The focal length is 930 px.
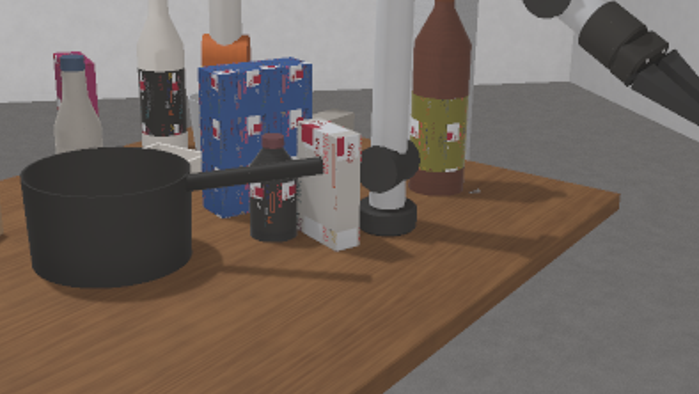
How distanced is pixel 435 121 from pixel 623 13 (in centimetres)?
38.7

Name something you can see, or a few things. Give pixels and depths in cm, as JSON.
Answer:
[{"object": "box", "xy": [332, 190], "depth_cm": 121.6}, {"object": "bottle", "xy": [162, 73], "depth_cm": 155.3}]

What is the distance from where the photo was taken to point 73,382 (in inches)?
36.49

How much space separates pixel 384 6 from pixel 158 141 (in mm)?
554

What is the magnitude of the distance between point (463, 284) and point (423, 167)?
1.099ft

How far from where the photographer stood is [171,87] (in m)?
1.566

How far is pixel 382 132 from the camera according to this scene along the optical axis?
1.255 metres

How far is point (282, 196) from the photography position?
49.02 inches

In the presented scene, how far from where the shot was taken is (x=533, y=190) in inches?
58.31

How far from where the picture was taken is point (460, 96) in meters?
1.404

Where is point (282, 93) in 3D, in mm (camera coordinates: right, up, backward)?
(-94, 148, -1343)

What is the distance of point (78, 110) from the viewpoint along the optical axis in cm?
125.3

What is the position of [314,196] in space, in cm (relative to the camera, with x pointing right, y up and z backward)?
(-4.5, 0.2, -125.4)

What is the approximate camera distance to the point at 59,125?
125.7 cm
